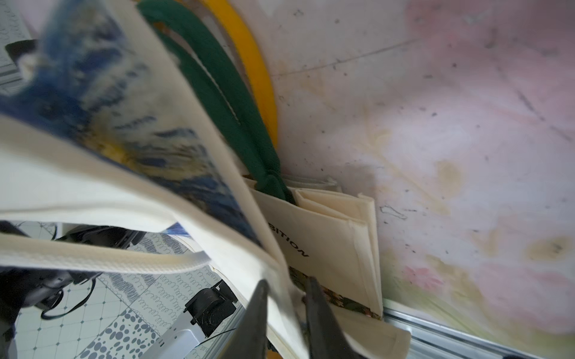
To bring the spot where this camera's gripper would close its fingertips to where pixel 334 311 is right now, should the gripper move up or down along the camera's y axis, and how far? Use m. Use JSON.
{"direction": "down", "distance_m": 0.065}

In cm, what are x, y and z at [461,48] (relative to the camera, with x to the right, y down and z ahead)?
(7.3, -4.9, 8.2)

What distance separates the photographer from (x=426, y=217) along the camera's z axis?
136 millimetres

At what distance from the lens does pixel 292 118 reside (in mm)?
153

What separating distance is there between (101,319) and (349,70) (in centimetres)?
88.0

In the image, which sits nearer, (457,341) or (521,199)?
(521,199)

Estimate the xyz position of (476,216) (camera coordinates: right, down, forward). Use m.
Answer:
(0.111, 0.022, 0.117)

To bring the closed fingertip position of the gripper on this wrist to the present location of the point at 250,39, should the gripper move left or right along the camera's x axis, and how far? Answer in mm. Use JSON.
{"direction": "left", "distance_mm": 23}

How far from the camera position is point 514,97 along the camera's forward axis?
0.268ft

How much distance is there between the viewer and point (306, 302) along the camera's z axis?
8.3cm

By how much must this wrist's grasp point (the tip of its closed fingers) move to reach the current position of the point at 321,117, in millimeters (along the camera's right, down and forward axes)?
(25, -88, 43)

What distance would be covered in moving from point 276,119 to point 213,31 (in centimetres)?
7.4

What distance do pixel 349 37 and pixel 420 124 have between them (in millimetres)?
56

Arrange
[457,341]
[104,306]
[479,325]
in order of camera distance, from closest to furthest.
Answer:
[479,325] → [457,341] → [104,306]

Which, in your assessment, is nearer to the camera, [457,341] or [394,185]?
[394,185]

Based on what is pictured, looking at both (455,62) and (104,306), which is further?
(104,306)

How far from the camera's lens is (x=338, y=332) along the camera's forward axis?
63 mm

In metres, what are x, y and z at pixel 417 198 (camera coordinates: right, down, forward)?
(0.087, 0.014, 0.132)

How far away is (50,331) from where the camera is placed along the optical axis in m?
0.535

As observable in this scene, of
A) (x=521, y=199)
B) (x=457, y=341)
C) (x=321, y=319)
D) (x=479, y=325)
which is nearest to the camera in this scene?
(x=321, y=319)

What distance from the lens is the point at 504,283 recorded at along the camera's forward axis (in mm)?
130

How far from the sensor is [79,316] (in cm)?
57.1

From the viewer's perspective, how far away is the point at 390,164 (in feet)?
0.424

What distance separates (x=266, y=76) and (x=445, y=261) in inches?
7.15

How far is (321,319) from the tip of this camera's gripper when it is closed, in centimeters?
3.0
